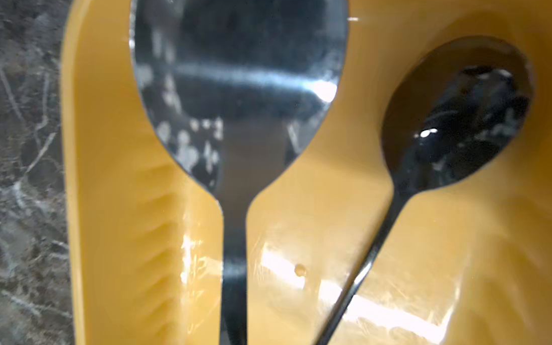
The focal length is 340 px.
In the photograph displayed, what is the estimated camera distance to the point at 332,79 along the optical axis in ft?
0.250

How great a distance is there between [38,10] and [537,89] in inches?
9.41

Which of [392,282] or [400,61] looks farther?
[392,282]

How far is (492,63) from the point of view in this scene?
4.67 inches

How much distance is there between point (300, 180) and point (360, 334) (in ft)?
0.242

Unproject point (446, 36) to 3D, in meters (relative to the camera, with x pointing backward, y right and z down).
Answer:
(-0.128, 0.058, -0.044)

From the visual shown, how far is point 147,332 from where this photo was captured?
0.173m

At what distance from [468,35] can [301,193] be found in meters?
0.081

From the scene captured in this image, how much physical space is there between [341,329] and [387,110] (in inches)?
3.84

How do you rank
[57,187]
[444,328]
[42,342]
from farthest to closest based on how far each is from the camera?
[42,342] > [57,187] > [444,328]

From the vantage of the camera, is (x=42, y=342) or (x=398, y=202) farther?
(x=42, y=342)

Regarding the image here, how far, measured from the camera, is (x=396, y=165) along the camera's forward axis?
0.440 feet

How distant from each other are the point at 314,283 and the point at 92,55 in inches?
5.18

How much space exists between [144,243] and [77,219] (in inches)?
1.66

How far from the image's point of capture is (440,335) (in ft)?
0.508

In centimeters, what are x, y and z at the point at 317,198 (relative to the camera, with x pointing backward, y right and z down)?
(-15.6, 1.7, 1.1)

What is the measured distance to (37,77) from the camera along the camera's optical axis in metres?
0.194

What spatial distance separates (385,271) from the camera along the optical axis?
0.154m

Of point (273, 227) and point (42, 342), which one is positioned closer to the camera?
point (273, 227)

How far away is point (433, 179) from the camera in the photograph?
5.13 inches

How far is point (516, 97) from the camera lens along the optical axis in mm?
119

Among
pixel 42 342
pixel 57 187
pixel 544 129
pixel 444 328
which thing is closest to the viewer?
pixel 544 129

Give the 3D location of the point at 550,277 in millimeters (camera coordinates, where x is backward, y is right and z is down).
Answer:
(-118, 84, 31)
